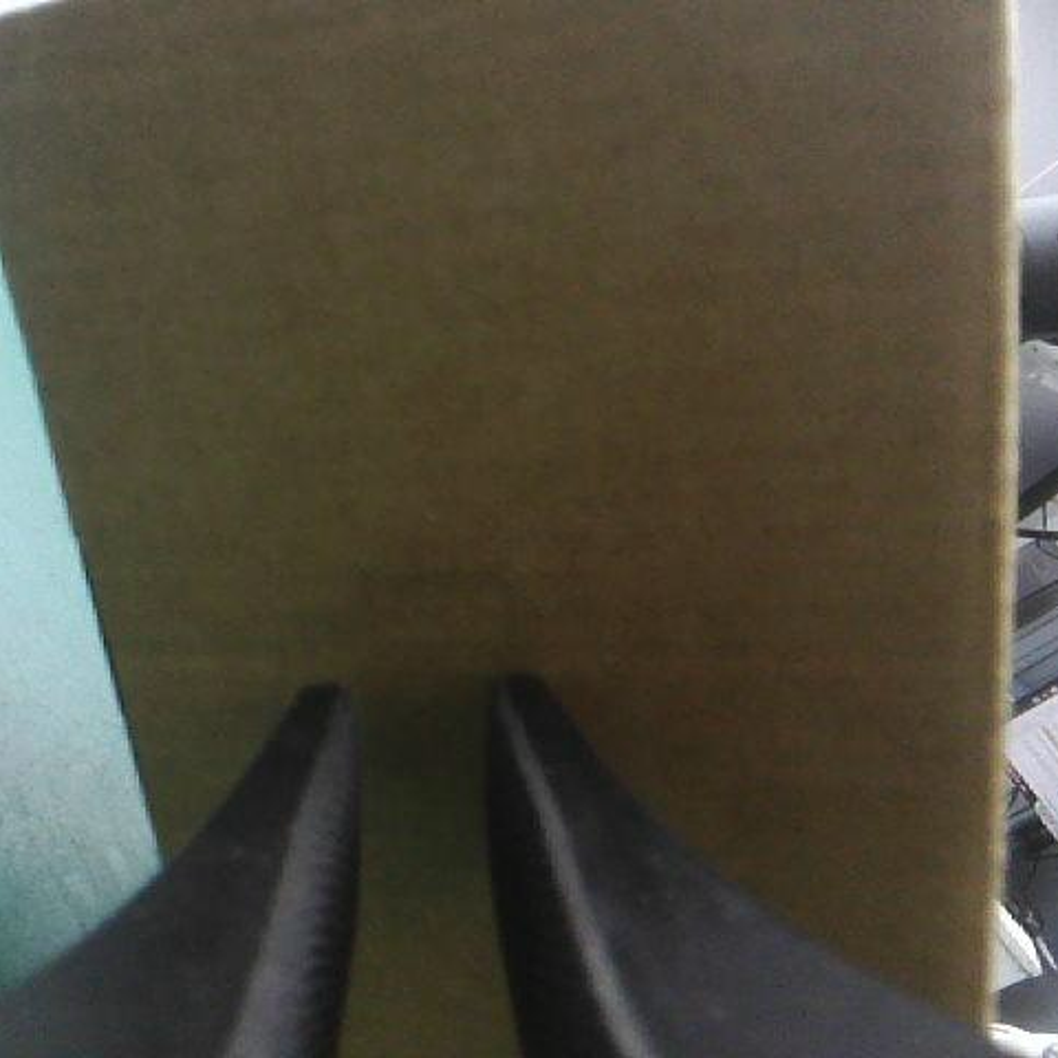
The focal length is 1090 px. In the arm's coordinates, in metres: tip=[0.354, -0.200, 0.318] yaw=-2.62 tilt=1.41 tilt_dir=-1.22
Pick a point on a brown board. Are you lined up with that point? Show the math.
Brown board: pixel (490, 333)
Going straight down, the gripper lands: below the image
Offset right in the image ≈ -0.025 m
Offset up in the image ≈ 0.019 m
Image right, in the arm's axes = (cos(yaw), sin(yaw)) = (cos(-2.62), sin(-2.62)) = (-0.867, -0.498)
Image up, in the arm's axes = (-sin(yaw), cos(yaw)) = (0.498, -0.867)
Move = offset right · image right + offset up · image up = -0.025 · (-0.867, -0.498) + 0.019 · (0.498, -0.867) = (0.031, -0.004) m
New position = tip + move = (0.354, -0.200) + (0.031, -0.004) = (0.385, -0.204) m
Length of the move = √(0.031² + (-0.004)²) = 0.031 m
Lined up (within 0.02 m)? 0.031 ≥ 0.02, so no
